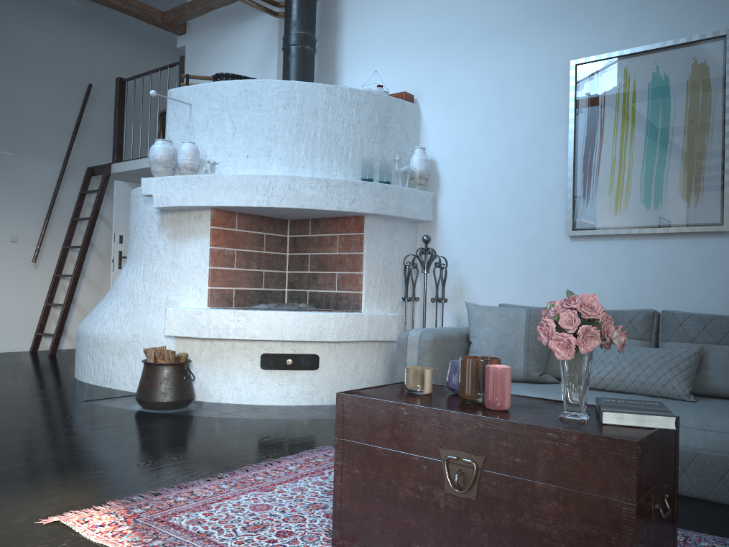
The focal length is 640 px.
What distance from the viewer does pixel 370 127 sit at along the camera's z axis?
4.75m

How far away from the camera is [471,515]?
5.66 ft

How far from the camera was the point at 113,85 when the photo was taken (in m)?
8.16

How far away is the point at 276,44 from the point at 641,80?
329 cm

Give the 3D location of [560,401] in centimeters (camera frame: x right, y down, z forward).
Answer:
(62, 40, 201)

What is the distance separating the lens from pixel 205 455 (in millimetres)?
3073

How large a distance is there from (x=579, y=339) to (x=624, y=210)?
2.69m

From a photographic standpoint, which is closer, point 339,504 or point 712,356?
point 339,504

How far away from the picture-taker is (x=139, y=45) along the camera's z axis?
8447 mm

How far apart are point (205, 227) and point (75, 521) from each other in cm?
272

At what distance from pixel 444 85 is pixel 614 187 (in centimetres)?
159

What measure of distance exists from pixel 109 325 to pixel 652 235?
400cm

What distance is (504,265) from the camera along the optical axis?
15.0ft

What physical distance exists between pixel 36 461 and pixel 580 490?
243cm

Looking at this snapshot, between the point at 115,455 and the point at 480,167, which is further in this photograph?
the point at 480,167

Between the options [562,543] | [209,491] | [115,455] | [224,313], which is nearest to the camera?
[562,543]

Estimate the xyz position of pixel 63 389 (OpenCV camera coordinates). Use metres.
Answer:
(-2.27, 0.88, 4.80)

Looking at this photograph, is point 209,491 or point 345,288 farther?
point 345,288

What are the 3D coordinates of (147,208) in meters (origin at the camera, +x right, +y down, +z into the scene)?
(-1.69, -0.50, 4.95)

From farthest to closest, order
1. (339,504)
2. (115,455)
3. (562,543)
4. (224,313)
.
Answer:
1. (224,313)
2. (115,455)
3. (339,504)
4. (562,543)

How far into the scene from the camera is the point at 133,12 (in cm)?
630

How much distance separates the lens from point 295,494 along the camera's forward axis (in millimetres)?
2517

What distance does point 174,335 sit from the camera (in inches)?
177
